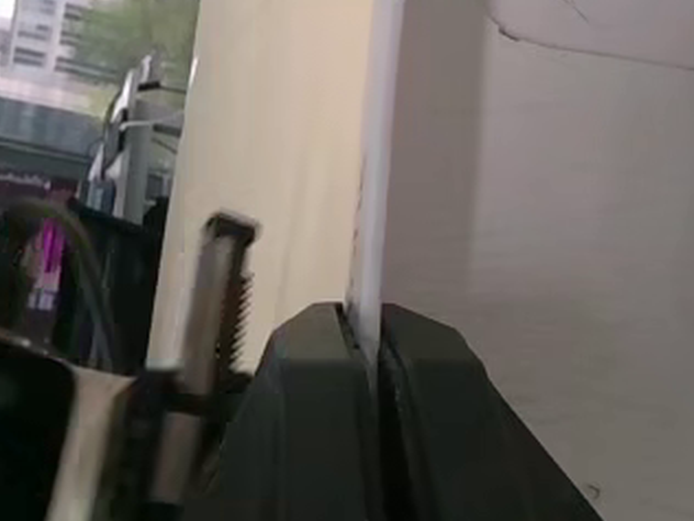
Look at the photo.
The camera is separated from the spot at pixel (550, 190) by 0.114 metres.
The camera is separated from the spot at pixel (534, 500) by 0.067 metres.
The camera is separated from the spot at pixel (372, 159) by 0.092 metres.
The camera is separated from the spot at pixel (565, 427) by 0.109 metres.
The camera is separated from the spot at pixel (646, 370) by 0.113 metres.
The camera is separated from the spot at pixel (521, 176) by 0.113 metres.
